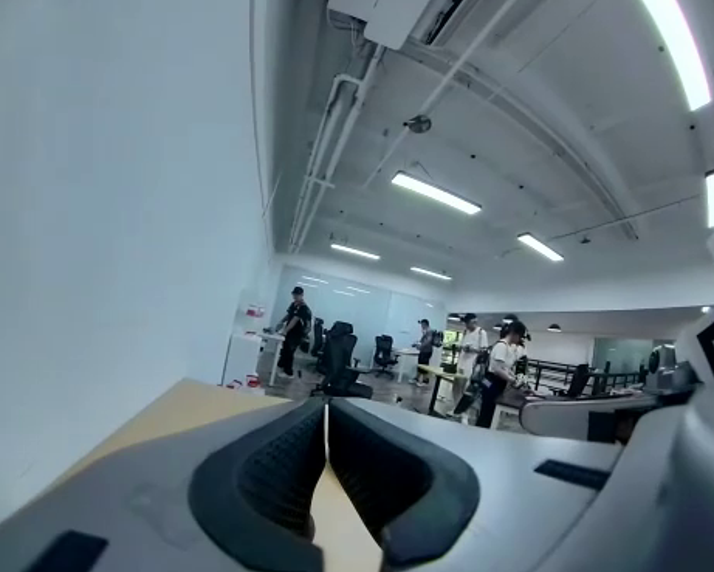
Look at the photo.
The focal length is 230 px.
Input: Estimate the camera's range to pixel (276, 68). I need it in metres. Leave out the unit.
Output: 0.96
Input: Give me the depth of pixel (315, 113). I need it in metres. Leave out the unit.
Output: 2.21
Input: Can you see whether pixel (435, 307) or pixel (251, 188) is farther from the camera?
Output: pixel (435, 307)
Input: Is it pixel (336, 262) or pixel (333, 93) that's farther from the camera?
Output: pixel (336, 262)
